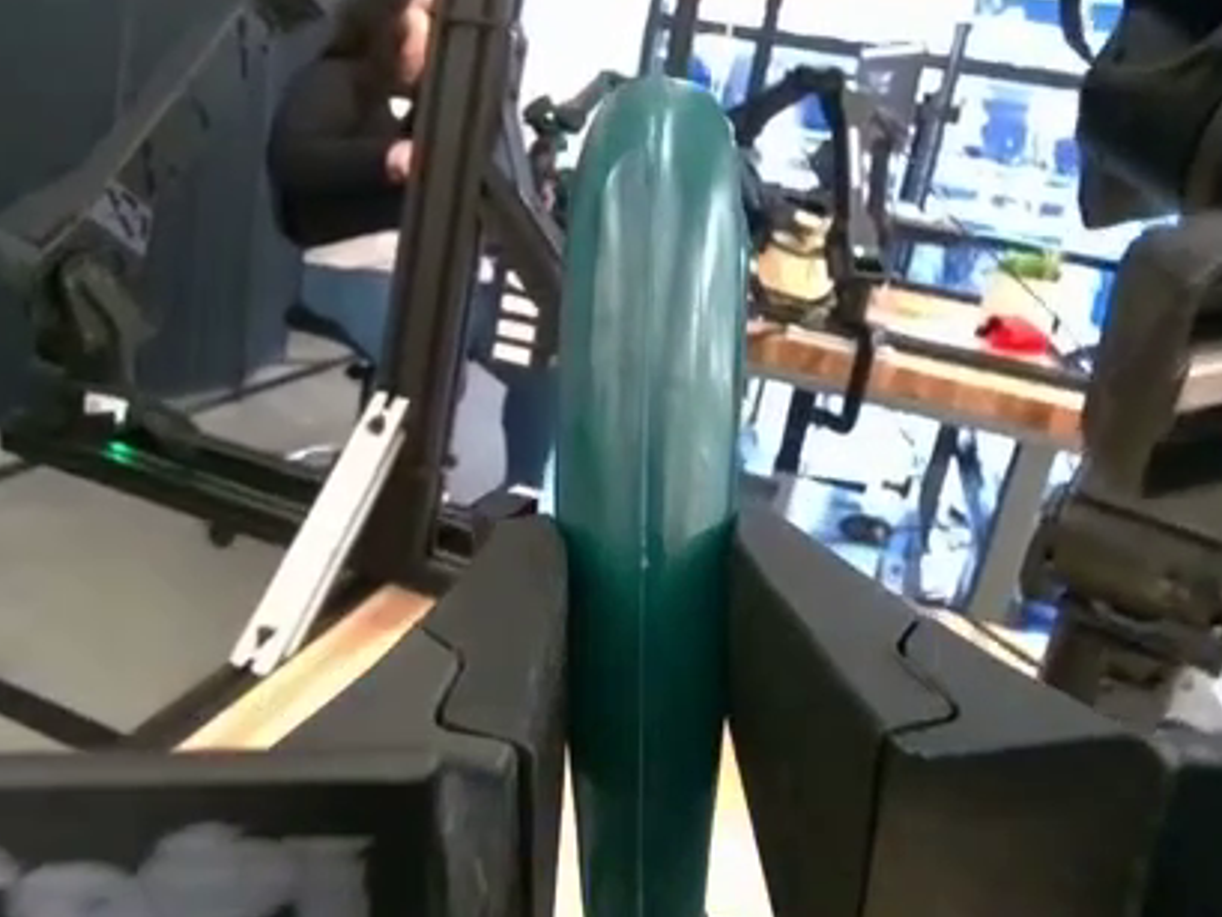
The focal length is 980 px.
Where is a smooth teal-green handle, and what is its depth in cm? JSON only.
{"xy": [658, 228], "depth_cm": 9.1}
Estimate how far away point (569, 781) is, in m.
0.102
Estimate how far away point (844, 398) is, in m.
1.382
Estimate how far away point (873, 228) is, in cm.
152.7
